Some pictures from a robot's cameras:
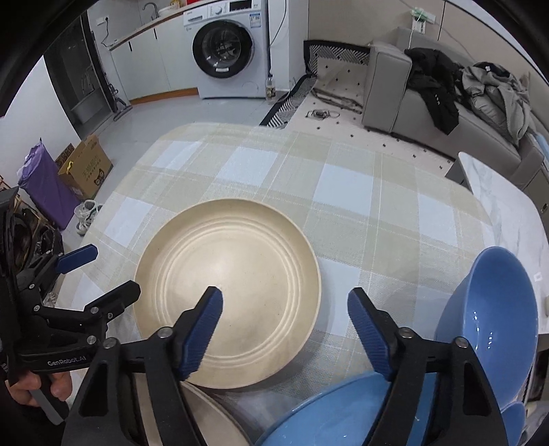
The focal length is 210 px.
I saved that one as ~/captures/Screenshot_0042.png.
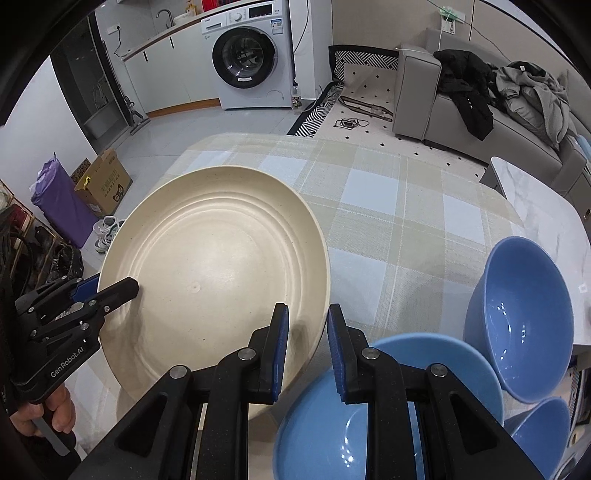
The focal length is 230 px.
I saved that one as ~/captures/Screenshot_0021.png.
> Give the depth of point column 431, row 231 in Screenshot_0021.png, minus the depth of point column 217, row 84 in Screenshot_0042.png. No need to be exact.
-110cm
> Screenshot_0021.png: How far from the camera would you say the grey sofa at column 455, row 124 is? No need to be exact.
about 96cm
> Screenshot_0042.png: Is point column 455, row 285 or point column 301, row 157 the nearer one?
point column 455, row 285
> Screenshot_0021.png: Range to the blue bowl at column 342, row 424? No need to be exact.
about 17cm
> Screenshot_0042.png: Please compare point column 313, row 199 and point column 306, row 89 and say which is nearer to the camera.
point column 313, row 199
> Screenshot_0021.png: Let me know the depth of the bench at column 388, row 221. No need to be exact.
about 30cm
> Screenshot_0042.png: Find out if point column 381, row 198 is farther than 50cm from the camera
nope
